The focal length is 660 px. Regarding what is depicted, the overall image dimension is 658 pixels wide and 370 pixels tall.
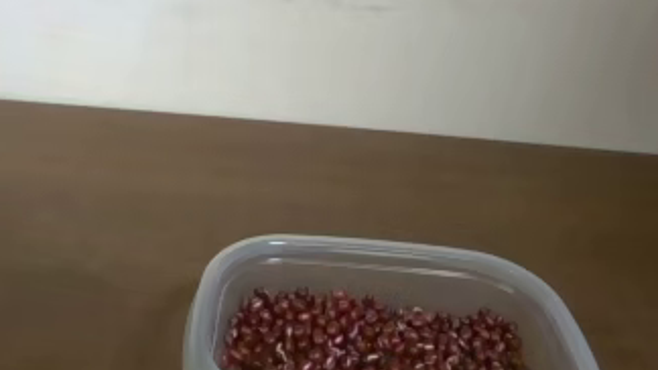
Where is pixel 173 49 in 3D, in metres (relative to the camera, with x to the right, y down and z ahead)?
(-0.143, -0.123, 0.596)

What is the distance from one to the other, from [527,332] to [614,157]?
399mm

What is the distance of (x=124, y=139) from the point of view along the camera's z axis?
56.2 cm

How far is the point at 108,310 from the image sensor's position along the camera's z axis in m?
0.366

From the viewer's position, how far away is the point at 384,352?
0.293 metres

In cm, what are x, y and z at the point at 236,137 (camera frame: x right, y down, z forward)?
(-8.4, -4.3, 58.8)

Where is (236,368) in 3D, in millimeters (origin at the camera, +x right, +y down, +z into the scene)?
(-40, 78, 276)

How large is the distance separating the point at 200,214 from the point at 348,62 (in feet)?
0.734

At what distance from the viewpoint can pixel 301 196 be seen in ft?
1.667

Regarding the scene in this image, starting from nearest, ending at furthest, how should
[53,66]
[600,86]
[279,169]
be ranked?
[279,169], [53,66], [600,86]

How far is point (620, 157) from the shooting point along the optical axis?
0.651 meters

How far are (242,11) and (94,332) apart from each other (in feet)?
1.099

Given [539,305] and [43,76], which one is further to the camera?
[43,76]

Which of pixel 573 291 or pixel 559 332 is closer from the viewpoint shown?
pixel 559 332

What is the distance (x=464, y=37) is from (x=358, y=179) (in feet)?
0.567

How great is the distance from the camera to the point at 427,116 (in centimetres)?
64.0

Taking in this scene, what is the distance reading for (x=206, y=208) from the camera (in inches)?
18.74

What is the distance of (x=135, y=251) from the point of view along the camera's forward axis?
1.375 ft

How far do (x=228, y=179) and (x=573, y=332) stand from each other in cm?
30.4

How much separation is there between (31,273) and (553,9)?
48.1 cm

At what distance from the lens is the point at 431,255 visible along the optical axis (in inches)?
12.68

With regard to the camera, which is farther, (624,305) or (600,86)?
(600,86)

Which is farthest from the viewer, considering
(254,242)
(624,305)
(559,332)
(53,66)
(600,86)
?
(600,86)
